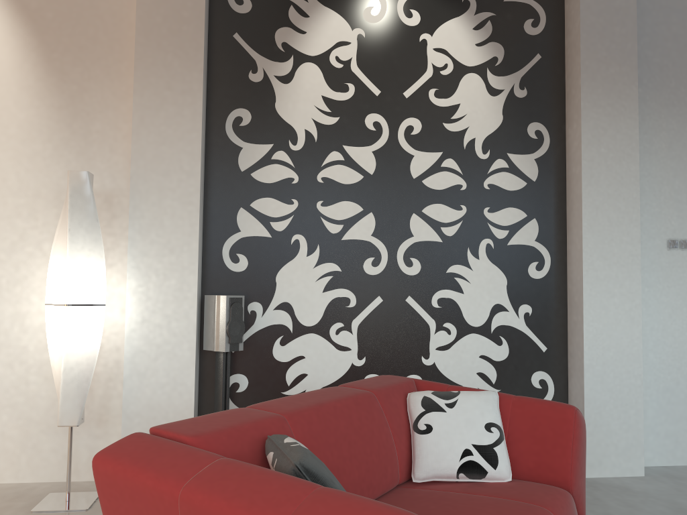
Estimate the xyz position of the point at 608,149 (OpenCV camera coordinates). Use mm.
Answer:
(1723, -704, 3864)

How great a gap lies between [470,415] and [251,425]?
105 centimetres

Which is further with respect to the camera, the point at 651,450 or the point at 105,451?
the point at 651,450

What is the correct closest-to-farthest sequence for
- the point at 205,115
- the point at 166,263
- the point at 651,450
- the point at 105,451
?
the point at 105,451
the point at 166,263
the point at 205,115
the point at 651,450

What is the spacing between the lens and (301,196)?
3791 millimetres

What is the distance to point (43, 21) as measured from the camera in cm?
365

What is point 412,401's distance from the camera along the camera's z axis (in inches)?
101

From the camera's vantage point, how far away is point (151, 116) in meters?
3.50

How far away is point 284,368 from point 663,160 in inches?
116

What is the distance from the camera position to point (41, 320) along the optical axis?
3549mm

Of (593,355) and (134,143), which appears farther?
(593,355)

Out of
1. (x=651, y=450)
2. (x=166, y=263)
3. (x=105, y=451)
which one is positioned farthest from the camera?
(x=651, y=450)

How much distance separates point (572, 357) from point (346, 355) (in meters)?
1.49

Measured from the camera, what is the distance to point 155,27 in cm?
354

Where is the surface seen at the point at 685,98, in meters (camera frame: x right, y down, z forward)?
(2.40, -1.12, 4.18)

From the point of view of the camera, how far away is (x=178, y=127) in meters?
3.52

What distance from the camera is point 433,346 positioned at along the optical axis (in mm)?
3846

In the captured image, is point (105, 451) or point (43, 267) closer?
point (105, 451)

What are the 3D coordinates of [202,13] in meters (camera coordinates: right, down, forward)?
(-0.85, -1.47, 3.58)

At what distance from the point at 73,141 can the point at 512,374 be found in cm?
314

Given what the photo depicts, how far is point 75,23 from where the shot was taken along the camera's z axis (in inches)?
145

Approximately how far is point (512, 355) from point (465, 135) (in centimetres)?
149

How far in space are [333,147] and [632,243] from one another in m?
2.03
